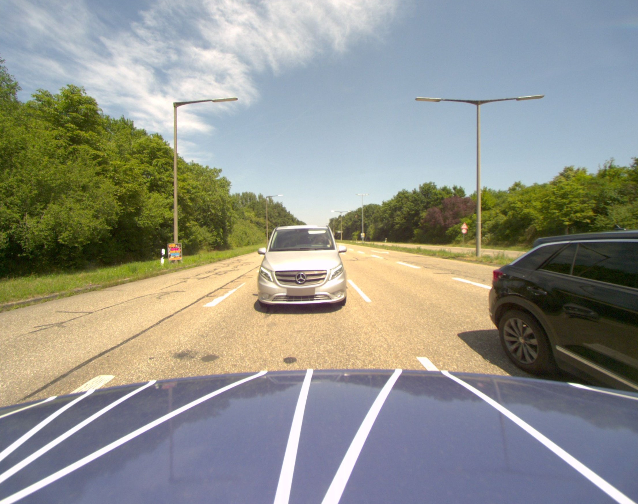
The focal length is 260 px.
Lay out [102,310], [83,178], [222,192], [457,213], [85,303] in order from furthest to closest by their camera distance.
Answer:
[457,213]
[222,192]
[83,178]
[85,303]
[102,310]

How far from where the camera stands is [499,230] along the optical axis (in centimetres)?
3533

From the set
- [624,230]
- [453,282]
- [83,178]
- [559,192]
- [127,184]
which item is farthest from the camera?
[559,192]

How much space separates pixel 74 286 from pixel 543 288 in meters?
11.3

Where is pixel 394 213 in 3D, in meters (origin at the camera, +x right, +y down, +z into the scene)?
(18.93, -9.81, 66.73)

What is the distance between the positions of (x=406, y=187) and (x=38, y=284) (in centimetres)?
6834

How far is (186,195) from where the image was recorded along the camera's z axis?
21.1 metres

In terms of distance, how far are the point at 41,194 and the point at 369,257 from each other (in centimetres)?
1822

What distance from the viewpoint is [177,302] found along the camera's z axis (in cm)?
696

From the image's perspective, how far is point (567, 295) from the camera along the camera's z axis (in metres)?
2.48

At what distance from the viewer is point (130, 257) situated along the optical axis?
17318mm

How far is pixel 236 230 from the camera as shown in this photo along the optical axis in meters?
47.8

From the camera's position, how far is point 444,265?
1400cm

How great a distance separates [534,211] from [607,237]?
732 centimetres

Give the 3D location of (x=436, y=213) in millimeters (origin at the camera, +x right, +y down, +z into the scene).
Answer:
(20067, -6805, 45433)

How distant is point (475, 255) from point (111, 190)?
19910 millimetres

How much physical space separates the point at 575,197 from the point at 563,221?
236 centimetres

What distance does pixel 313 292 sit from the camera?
5093mm

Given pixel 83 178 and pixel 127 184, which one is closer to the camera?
pixel 83 178

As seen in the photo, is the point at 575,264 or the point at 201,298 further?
the point at 201,298

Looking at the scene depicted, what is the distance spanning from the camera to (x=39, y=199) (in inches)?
387

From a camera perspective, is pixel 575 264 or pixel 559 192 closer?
pixel 575 264

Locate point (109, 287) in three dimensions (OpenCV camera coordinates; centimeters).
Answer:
(-677, 113, 831)
